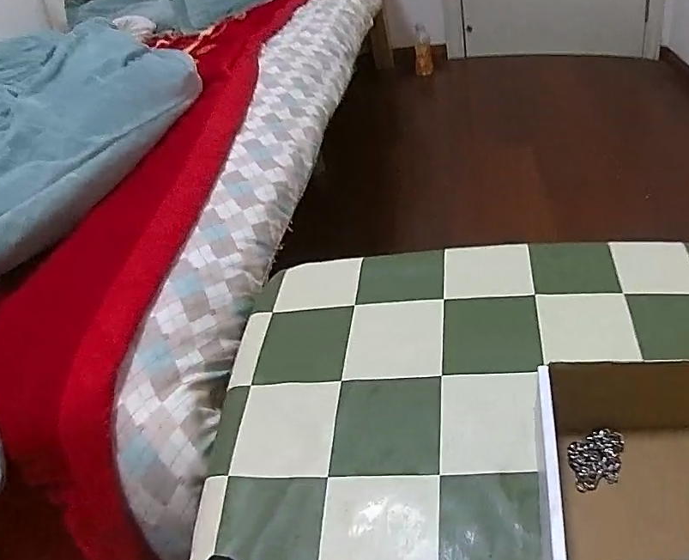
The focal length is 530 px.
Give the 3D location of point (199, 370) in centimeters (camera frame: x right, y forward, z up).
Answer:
(-12.9, 44.6, -7.3)

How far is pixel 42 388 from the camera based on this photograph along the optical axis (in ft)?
1.302

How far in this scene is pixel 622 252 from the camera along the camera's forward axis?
42.0 centimetres

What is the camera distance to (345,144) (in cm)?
165.0

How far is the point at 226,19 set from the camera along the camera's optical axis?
4.911ft

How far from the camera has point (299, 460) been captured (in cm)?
34.2

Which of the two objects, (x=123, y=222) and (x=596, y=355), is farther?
(x=123, y=222)

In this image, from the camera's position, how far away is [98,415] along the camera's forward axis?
376 millimetres

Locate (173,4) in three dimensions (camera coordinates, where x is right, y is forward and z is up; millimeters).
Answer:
(-689, 1743, 1066)

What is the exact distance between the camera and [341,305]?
0.447 m

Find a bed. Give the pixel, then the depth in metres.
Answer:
(114, 210), 0.600 metres

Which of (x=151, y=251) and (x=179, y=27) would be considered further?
(x=179, y=27)

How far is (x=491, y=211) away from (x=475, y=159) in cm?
26.6

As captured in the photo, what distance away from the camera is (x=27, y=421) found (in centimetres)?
38.2

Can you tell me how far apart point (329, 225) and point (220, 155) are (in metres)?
0.664

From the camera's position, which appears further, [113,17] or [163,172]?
[113,17]

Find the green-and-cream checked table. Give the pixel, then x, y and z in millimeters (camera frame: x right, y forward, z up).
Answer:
(389, 424), at (29, 346, -98)

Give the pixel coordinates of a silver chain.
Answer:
(595, 458)

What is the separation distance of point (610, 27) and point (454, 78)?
0.730 metres

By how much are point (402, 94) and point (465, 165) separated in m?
0.628
